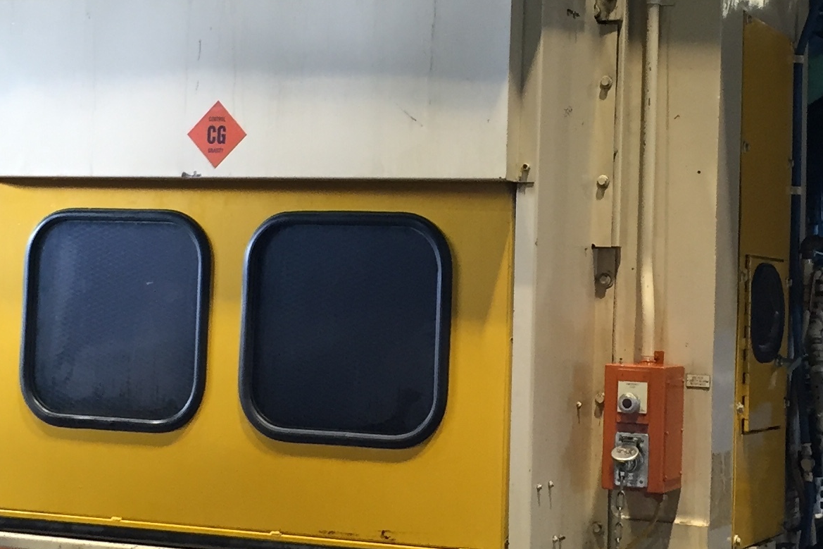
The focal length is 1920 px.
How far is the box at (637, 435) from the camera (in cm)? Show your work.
Endpoints: (646, 360), (641, 491)
True span: about 26.5 cm
Apparent span = sqrt((646 - 641)^2 + (491 - 360)^2) = 131 px
Depth = focal length * true span / apparent span = 1920 * 26.5 / 131 = 388.4 cm
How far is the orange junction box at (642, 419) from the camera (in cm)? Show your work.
Endpoints: (644, 361), (640, 491)
True span: about 26.4 cm
Apparent span = sqrt((644 - 640)^2 + (491 - 361)^2) = 130 px
Depth = focal length * true span / apparent span = 1920 * 26.4 / 130 = 389.9 cm
